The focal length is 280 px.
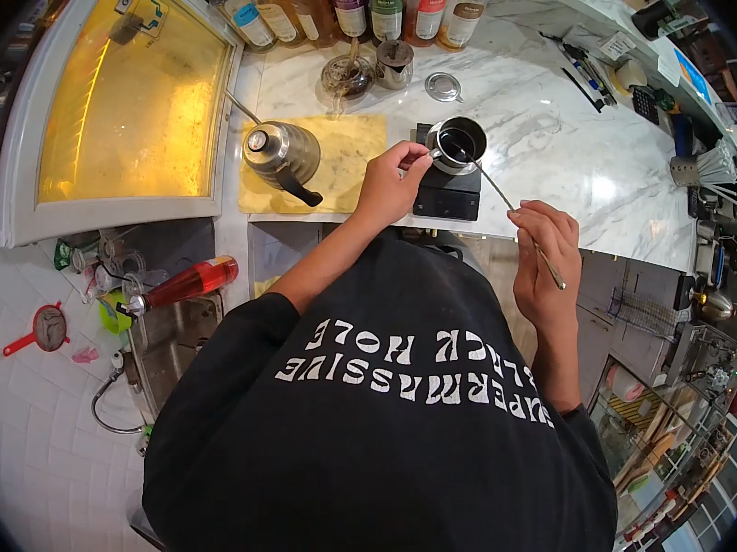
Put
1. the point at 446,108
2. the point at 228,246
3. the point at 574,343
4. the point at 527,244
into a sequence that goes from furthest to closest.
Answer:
the point at 228,246, the point at 446,108, the point at 574,343, the point at 527,244

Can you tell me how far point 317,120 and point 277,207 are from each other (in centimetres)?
19.9

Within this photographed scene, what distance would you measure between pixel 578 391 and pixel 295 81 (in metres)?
0.757

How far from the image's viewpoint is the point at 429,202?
0.523m

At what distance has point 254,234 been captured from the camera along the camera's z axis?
1.960 ft

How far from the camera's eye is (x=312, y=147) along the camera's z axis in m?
0.487

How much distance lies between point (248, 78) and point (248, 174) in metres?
0.241

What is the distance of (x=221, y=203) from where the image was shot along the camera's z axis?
0.551 meters

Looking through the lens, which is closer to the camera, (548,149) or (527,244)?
(527,244)

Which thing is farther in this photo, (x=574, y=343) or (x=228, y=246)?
(x=228, y=246)

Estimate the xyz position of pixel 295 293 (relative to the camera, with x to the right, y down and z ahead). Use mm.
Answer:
(-93, 22, 358)

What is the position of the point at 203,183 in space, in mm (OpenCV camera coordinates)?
(-324, -185, 469)

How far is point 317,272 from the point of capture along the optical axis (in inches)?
14.03

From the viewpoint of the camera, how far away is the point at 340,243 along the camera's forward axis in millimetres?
359

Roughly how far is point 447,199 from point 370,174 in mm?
213

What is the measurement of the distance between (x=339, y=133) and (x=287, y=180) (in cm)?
17.3

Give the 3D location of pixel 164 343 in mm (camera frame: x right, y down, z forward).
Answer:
(-688, 220, 753)

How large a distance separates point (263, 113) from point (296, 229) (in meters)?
0.365

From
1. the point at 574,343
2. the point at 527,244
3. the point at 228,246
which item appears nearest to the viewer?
the point at 527,244

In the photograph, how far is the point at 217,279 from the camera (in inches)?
20.85

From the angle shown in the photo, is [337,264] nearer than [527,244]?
No

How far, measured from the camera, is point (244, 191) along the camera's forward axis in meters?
0.540

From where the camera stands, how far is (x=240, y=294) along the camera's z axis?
595mm
